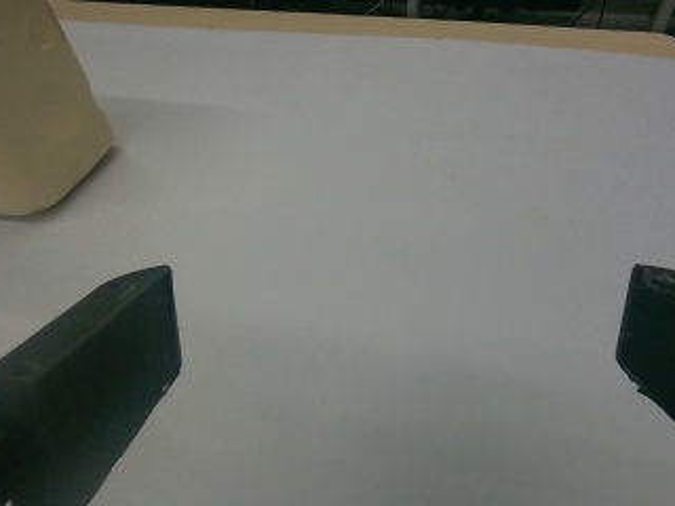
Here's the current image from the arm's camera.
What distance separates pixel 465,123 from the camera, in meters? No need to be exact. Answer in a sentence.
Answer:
From the lens, pixel 465,123 is about 0.28 m away.
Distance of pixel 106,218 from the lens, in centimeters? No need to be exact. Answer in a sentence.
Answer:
The z-distance from the camera to pixel 106,218 is 24 cm.
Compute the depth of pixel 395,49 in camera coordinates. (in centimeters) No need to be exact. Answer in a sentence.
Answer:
Pixel 395,49 appears at a camera distance of 35 cm.
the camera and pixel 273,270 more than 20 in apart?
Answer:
no
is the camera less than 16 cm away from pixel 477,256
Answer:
no
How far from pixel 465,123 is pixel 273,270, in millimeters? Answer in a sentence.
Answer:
Taking depth into account, pixel 273,270 and pixel 465,123 are 153 mm apart.
